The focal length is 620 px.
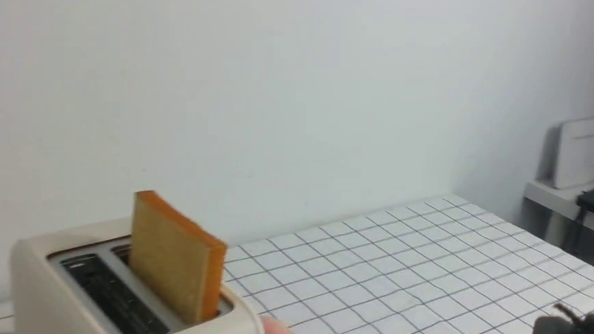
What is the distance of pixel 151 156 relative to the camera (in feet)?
2.563

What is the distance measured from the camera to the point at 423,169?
1.076m

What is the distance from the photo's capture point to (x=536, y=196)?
127.4 cm

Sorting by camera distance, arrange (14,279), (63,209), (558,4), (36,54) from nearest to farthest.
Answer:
(14,279) < (36,54) < (63,209) < (558,4)

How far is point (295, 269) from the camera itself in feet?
2.786

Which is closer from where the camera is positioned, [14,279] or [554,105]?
[14,279]

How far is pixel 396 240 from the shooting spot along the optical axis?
95.6 centimetres

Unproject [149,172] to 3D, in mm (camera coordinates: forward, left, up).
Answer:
(788, 183, -7)

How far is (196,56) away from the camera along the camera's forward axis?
762 mm

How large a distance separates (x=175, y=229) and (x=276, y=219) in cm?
45.6

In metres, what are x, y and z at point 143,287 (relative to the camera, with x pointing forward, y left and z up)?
(0.496, 0.121, -0.096)

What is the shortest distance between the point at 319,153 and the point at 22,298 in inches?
19.36

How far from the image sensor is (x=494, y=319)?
2.555 feet

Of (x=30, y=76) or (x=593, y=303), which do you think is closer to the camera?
(x=30, y=76)

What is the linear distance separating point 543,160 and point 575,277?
430 mm

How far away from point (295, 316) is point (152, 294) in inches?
11.50

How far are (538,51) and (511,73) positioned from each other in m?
0.072

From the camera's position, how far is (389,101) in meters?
0.965

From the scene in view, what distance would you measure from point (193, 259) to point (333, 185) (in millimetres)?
522

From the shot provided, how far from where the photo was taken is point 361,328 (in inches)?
28.92

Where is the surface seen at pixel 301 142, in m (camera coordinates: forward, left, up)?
(0.902, -0.007, 0.035)

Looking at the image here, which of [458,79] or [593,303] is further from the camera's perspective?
[458,79]

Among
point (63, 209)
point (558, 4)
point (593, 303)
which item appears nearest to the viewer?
point (63, 209)
